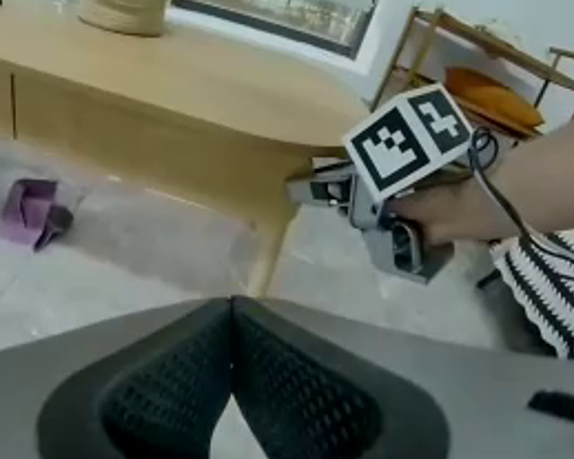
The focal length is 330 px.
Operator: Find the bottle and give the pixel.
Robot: can't see any bottle
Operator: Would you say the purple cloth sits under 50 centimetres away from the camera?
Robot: no
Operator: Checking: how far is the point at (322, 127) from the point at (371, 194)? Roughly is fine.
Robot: 17 centimetres
